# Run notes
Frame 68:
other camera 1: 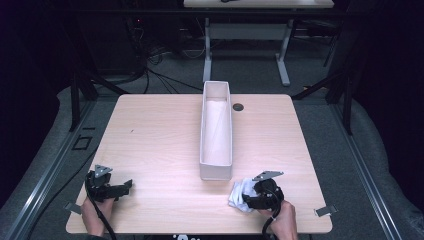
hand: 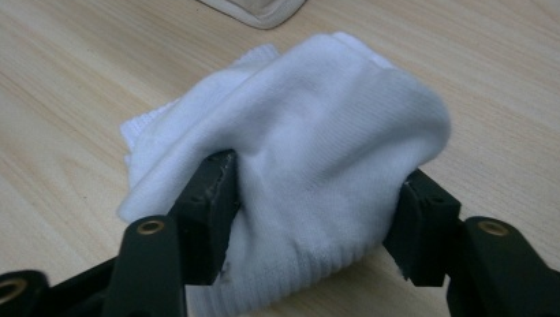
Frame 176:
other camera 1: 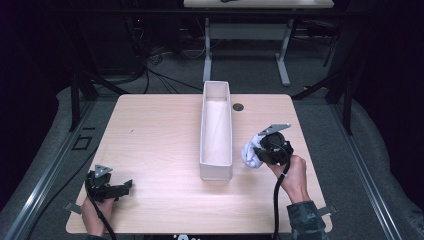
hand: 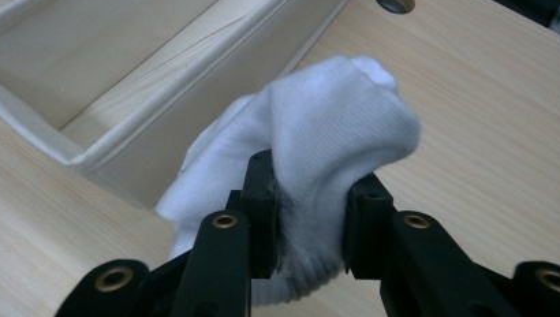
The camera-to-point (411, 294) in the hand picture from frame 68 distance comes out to 10.7 cm.
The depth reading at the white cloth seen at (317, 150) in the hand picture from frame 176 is 8.2 cm.
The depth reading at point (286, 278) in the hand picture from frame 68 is 8.6 cm.
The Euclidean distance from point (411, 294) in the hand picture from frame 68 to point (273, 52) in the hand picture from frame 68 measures 11.7 cm.
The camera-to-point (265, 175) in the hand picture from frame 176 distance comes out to 8.7 cm.
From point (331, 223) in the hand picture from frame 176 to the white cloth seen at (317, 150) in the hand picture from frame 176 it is 2.3 cm.
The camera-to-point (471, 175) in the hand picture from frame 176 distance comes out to 27.0 cm.
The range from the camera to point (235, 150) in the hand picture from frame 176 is 10.5 cm.
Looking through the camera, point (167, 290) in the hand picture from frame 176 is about 6.4 cm away.
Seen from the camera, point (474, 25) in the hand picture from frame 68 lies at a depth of 13.7 cm.
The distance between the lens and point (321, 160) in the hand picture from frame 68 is 8.3 cm.
